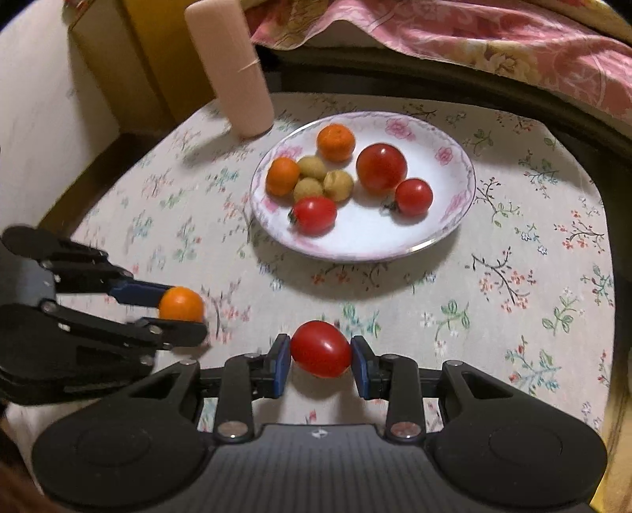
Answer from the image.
Input: How far is the plate at (x=454, y=213) from where the picture was taken? Reply in plain English.
Output: In this image, the depth of the plate at (x=454, y=213) is roughly 18.6 centimeters.
Input: The tomato at (x=321, y=348) — depth? Reply in plain English.
Output: Seen from the camera, the tomato at (x=321, y=348) lies at a depth of 13.1 centimeters.
Input: What's the distance from my viewpoint to the spot at pixel (x=201, y=226)? Reply in plain English.
Output: In this image, the depth of the spot at pixel (x=201, y=226) is roughly 26.7 centimeters.
Input: Please report the distance between the lens and the spot at pixel (x=157, y=170). Reply in plain English.
Output: Relative to the camera, the spot at pixel (x=157, y=170) sits at a depth of 33.7 centimeters.
Input: In this picture, how far from the camera is the spot at pixel (x=422, y=107)? Reply in plain English.
Output: The range from the camera to the spot at pixel (x=422, y=107) is 26.8 centimeters.
Input: Taking depth into account, what's the distance between the spot at pixel (x=201, y=226) and the plate at (x=454, y=213)? Reply in plain English.
Output: The spot at pixel (x=201, y=226) and the plate at (x=454, y=213) are 22.2 centimeters apart.
Input: distance camera the spot at pixel (x=309, y=206)
Reply in plain English.
Output: The spot at pixel (x=309, y=206) has a depth from the camera of 20.9 centimeters.
